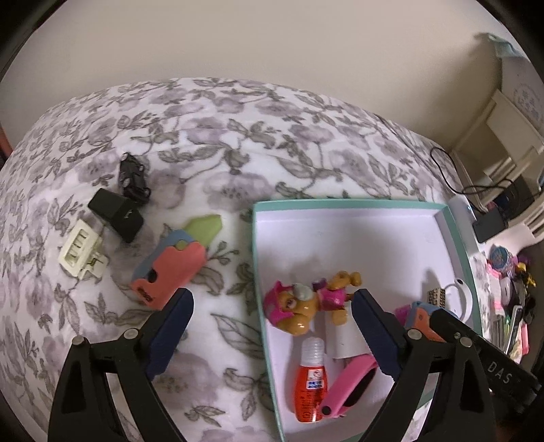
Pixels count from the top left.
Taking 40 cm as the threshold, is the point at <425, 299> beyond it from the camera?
no
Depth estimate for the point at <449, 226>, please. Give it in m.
0.228 m
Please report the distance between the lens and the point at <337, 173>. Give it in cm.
24.1 cm
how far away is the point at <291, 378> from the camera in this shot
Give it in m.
0.143 m
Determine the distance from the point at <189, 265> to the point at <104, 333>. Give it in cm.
11.3 cm
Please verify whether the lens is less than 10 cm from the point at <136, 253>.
no
